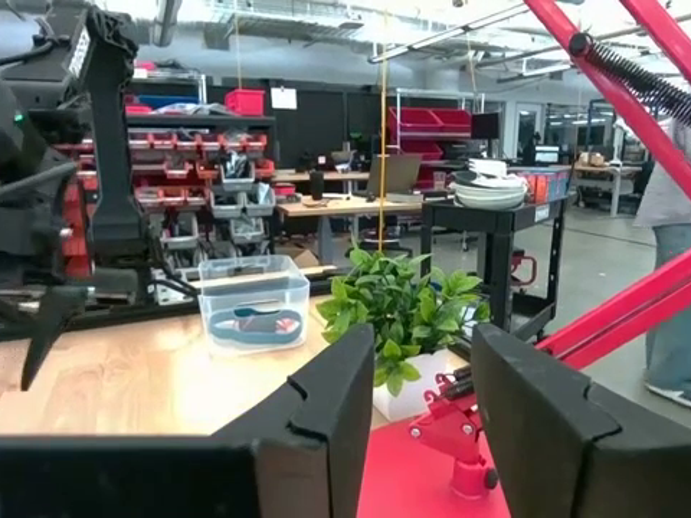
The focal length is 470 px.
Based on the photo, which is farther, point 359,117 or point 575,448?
point 359,117

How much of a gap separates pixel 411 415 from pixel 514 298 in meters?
2.144

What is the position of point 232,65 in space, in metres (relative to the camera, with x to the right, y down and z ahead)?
(-1.125, -1.943, 4.761)

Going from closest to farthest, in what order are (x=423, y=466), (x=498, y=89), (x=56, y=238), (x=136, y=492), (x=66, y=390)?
(x=136, y=492) < (x=423, y=466) < (x=56, y=238) < (x=66, y=390) < (x=498, y=89)

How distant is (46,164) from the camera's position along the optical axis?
0.382 m

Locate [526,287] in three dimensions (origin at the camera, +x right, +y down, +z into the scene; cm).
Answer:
(102.8, 15.9, 258.6)

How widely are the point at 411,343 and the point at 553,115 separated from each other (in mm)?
5347

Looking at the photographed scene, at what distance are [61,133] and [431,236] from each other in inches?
69.17

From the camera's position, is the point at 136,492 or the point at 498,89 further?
the point at 498,89

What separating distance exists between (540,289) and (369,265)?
243.9cm

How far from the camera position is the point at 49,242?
0.356m

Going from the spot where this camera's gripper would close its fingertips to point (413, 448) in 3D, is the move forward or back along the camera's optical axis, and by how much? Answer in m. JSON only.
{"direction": "forward", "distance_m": 0.238}

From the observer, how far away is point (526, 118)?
16.437ft

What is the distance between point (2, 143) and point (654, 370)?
7.571 feet

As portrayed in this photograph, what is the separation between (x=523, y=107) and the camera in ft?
16.450

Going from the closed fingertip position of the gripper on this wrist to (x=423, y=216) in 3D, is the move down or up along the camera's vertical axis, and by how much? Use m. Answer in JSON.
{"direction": "up", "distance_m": 0.206}

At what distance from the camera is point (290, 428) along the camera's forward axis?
0.199 feet

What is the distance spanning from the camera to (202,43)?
4714 mm

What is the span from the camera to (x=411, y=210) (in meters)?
2.456

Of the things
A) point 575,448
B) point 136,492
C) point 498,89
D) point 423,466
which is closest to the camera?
point 136,492

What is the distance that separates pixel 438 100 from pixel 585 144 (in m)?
1.670

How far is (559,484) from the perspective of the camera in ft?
0.209

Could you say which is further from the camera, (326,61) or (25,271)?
(326,61)

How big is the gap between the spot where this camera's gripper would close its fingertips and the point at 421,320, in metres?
0.287

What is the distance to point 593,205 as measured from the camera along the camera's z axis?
520.6 centimetres

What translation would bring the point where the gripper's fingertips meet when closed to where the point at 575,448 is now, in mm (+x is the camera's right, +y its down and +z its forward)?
(12, 6, -49)

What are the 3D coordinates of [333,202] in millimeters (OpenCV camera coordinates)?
(-61, -308, 2552)
